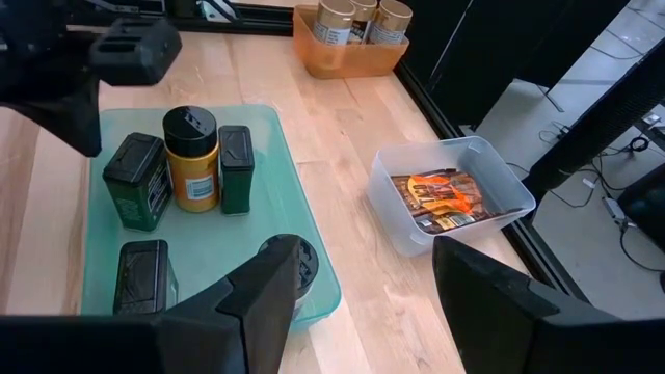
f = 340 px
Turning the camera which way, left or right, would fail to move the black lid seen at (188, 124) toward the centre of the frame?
Right.
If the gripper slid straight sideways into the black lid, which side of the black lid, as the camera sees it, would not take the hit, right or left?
Left.
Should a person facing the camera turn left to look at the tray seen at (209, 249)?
No.
